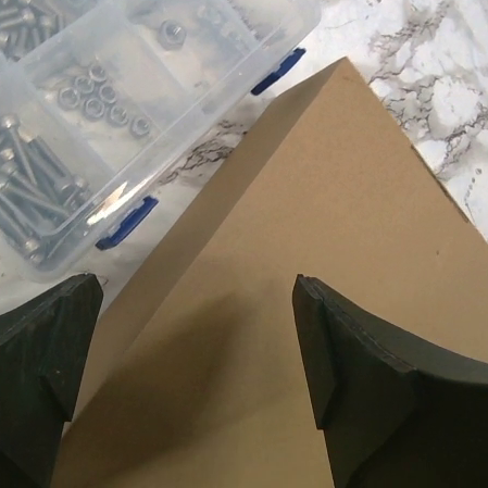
> Suppose the cardboard at (326, 195) gets nudged to the left in the picture; would it end up more centred?
(1) no (2) yes
2
> Suppose the blue latch at (298, 53) stays put and the gripper edges left from the camera's view. Does the gap between them shrink?
(1) no (2) yes
1
> If only the gripper can be moved, which way, left or right, should it go in the camera image to line up with the blue latch at (298, 53)?
(1) left (2) right
2
